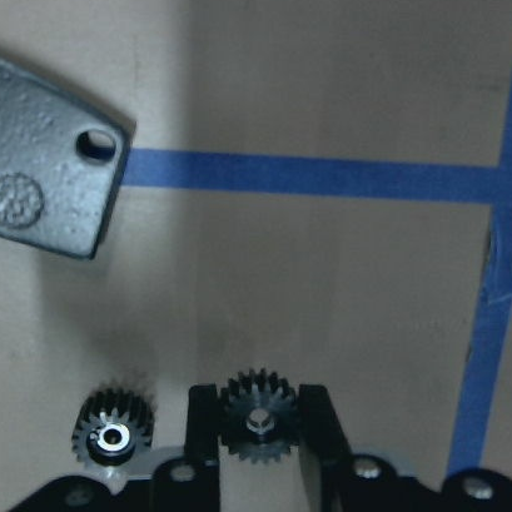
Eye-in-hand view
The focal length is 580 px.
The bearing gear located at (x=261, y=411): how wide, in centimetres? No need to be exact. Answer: 2 cm.
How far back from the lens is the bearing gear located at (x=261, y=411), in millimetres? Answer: 147 mm.
